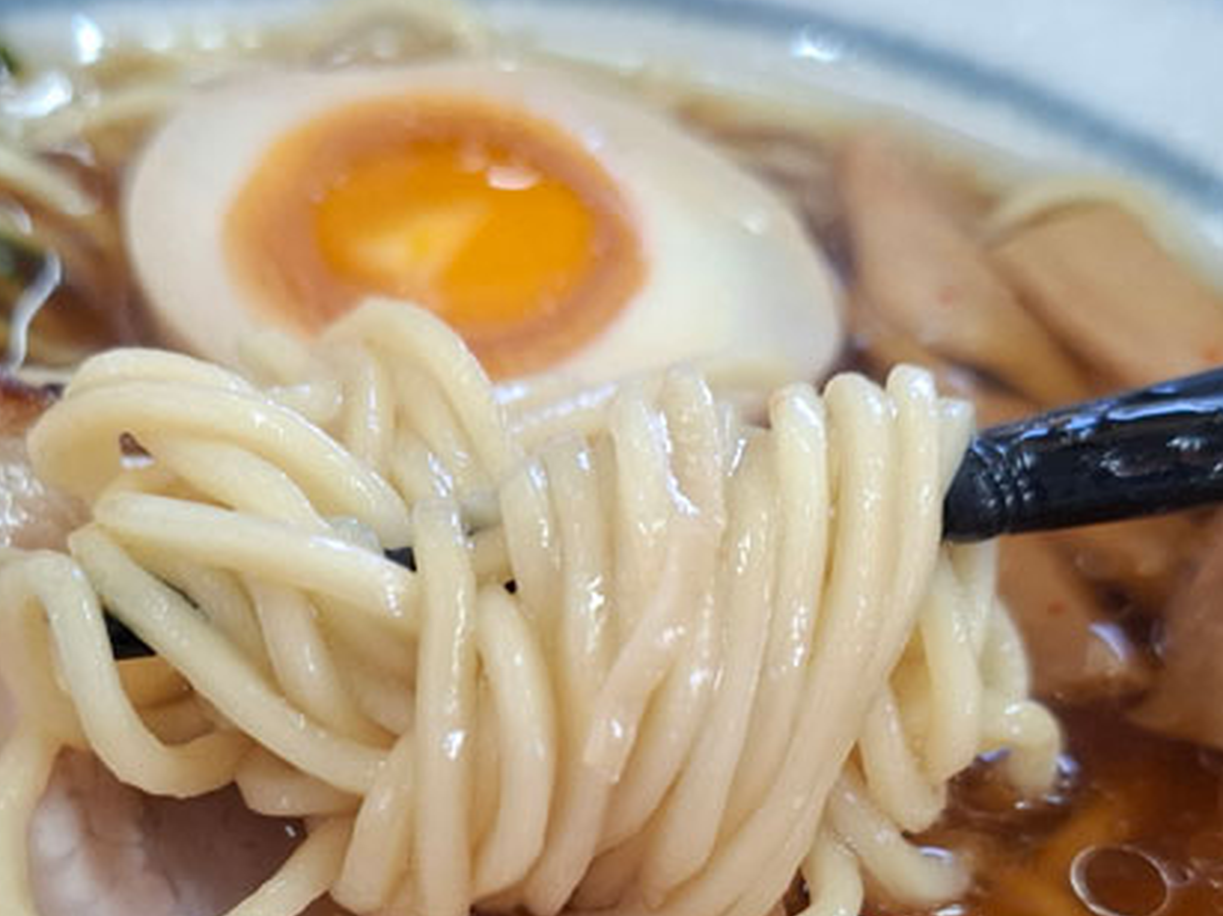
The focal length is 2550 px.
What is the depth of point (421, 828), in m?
0.131
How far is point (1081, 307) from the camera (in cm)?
18.5
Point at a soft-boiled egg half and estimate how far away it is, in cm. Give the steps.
Location: (471, 227)
Opposite edges: (132, 179), (828, 275)
Span in the image = √((828 - 132)² + (275 - 179)²) = 703 px
Physical span ≈ 5.3 cm
Distance = focal length × physical span / span in the image = 2550 × 5.3 / 703 = 19.2 cm
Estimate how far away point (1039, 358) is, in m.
0.186
